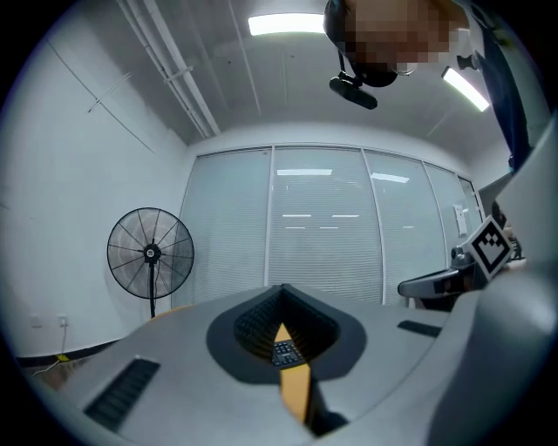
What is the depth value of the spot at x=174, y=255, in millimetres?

945

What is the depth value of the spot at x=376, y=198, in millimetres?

1152

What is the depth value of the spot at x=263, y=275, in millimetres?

1082

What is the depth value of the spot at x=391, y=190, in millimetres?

1162

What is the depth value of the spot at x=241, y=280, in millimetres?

1081

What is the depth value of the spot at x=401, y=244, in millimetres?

1032

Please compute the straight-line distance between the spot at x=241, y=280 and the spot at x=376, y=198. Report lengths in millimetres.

1530

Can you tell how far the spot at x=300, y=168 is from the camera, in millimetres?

1278

